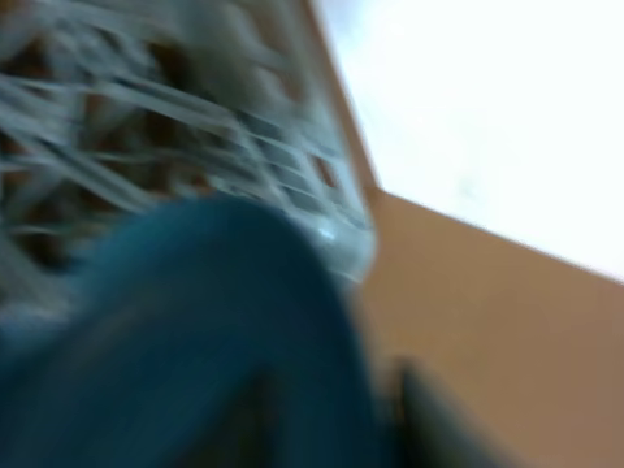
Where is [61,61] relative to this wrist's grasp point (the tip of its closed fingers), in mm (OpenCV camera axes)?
(-123, -118, 110)

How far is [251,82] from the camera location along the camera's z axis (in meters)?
0.255

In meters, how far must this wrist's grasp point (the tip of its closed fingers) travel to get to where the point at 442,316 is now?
0.389

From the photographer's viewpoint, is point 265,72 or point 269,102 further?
point 269,102

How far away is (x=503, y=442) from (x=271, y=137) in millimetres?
343

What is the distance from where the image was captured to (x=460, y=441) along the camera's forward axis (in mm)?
61

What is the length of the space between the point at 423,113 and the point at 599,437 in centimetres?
32.4

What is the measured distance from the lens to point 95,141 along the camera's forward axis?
23.2 centimetres

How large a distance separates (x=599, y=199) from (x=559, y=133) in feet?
0.258

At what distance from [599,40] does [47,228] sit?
32.1 cm

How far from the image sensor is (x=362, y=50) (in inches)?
13.74

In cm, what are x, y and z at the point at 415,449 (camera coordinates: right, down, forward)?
(1.5, 3.2, 6.2)

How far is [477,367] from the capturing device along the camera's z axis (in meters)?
0.421

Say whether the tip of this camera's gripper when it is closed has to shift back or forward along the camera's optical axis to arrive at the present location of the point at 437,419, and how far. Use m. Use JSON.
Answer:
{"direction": "back", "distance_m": 0.029}

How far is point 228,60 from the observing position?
0.244 m

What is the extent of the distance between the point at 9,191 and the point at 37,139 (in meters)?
0.029

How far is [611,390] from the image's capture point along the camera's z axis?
37.7 cm

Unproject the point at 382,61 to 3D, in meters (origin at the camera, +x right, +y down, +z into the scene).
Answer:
(0.058, -0.142, 0.346)

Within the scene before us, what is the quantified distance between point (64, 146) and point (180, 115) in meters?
0.070

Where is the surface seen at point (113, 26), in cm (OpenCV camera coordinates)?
(-9.9, -10.4, 21.0)

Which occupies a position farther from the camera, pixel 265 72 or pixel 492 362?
pixel 492 362

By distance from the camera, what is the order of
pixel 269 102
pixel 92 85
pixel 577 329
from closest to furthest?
pixel 92 85
pixel 269 102
pixel 577 329

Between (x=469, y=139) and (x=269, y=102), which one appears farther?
(x=469, y=139)

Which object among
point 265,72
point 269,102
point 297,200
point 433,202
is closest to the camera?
point 265,72

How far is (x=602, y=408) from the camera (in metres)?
0.373

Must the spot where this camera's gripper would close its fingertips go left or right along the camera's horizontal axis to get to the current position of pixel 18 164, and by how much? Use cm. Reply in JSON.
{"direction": "left", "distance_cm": 14.5}

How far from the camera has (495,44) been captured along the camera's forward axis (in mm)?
271
